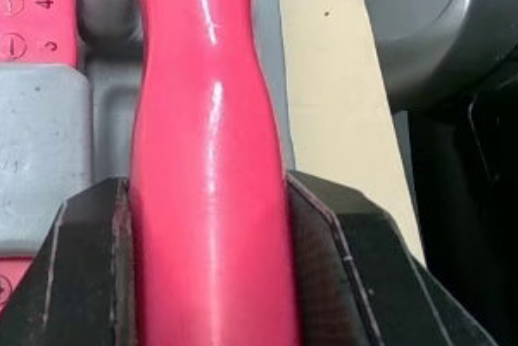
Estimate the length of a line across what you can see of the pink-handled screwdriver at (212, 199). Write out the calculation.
True size ≈ 2.0 cm
Edges: (132, 201), (285, 198)
Size in the image = √((285 - 132)² + (201 - 198)²) = 153 px
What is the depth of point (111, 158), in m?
0.116
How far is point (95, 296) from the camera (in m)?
0.067
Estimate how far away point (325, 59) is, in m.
0.147
